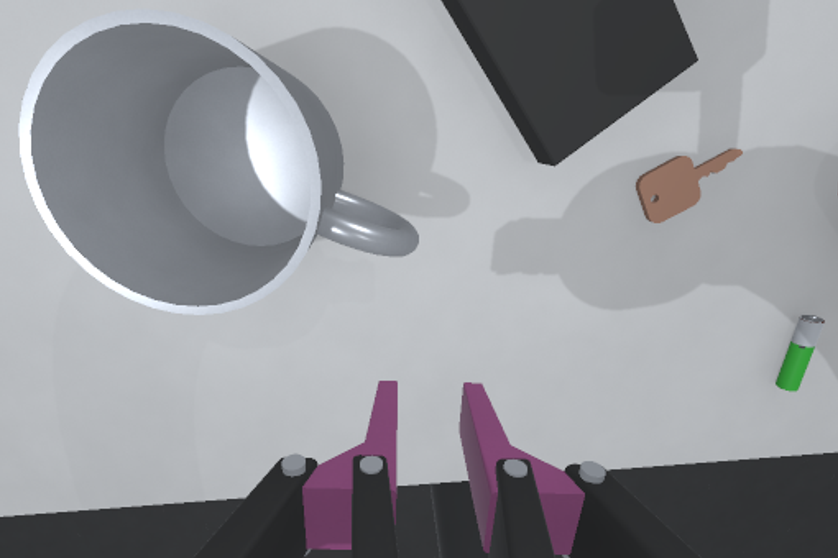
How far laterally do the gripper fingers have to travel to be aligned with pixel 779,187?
right 0.180 m
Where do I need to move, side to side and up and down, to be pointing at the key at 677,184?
right 0.126 m, up 0.048 m
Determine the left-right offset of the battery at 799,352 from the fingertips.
right 0.215 m
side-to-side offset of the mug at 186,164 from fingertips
left 0.106 m
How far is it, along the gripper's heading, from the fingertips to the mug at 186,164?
0.107 m
